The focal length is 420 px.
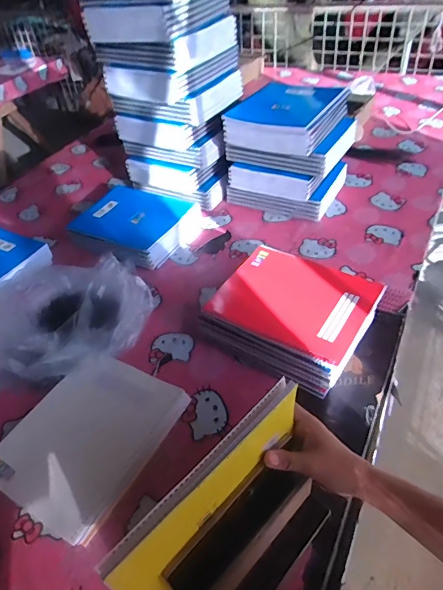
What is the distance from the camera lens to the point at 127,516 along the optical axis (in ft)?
1.863

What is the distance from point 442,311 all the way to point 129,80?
1.781m

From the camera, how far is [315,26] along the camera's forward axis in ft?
6.450

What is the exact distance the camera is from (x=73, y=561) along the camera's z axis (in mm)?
538

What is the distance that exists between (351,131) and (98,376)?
843 mm

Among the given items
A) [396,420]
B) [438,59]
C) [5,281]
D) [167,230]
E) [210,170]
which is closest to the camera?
[5,281]

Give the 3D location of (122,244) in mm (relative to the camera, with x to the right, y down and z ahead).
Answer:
(-231, -118, 987)

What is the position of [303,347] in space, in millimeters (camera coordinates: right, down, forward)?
(126, 81, 645)

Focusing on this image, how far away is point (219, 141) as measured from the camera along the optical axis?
40.20 inches

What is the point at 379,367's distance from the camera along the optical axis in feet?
2.333

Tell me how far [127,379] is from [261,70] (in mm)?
1768

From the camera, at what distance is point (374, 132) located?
1.408 meters

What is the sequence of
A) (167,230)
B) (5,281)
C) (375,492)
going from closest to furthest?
(375,492), (5,281), (167,230)

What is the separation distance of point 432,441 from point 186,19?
1547 millimetres

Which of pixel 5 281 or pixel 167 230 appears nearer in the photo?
pixel 5 281

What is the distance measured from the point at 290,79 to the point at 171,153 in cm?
114.7

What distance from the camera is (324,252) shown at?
96.2cm

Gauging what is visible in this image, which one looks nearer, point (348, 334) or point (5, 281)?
point (348, 334)

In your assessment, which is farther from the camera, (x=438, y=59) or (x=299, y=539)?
(x=438, y=59)

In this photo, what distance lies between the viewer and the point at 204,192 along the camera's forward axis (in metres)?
1.122

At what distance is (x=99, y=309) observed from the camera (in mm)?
768

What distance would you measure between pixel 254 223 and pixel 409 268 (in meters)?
0.388

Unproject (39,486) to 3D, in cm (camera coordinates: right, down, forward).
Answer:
(-25.3, 26.6, 58.7)
